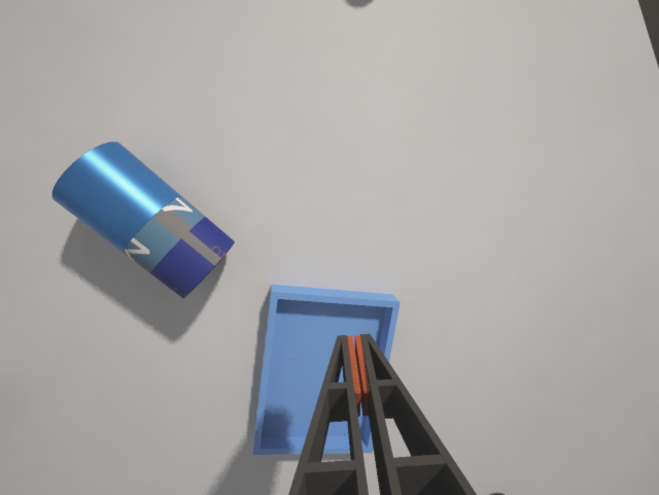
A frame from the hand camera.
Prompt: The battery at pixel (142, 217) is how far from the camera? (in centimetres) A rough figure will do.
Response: 13

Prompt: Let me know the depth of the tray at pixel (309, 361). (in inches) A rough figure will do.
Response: 7

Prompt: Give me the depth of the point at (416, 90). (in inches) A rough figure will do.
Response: 7

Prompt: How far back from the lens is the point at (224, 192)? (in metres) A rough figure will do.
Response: 0.16

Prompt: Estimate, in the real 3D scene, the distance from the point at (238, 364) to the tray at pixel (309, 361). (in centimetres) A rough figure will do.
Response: 4

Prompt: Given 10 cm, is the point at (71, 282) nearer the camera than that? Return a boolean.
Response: false

